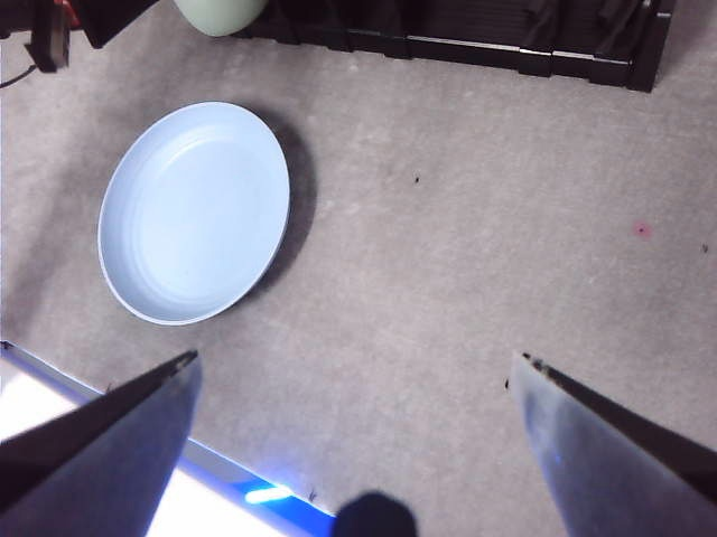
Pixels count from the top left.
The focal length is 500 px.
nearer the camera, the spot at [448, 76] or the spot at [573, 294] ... spot at [573, 294]
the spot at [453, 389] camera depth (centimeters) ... 35.1
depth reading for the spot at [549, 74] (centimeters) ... 36.8
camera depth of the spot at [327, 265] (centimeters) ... 40.6
